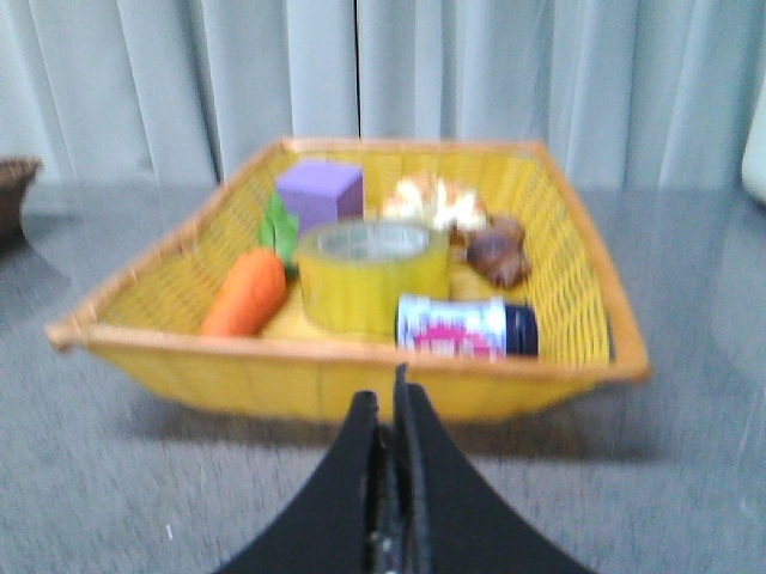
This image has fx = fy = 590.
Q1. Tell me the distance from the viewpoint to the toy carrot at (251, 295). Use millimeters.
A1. 404 mm

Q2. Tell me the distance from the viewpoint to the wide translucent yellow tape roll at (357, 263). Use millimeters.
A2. 388 mm

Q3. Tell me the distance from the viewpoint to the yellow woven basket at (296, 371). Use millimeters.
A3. 285 mm

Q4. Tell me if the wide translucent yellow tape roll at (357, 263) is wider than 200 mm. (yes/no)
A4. no

